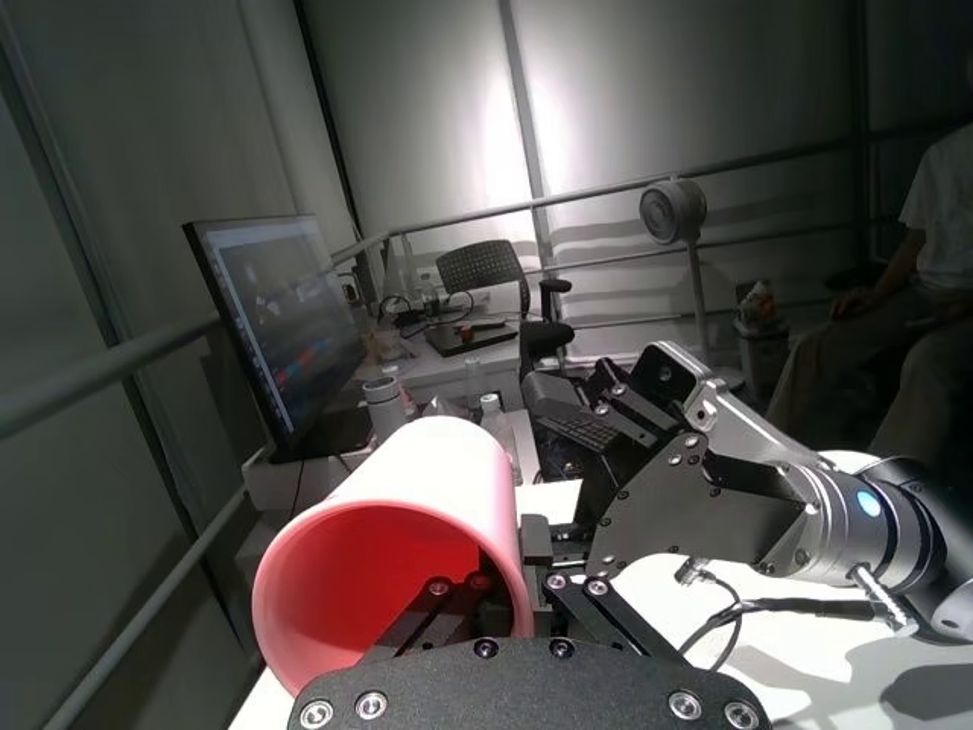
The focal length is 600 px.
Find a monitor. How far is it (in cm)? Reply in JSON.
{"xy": [268, 272], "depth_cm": 104.1}
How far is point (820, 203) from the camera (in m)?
2.722
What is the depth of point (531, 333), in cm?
286.1
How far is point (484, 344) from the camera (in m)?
1.629
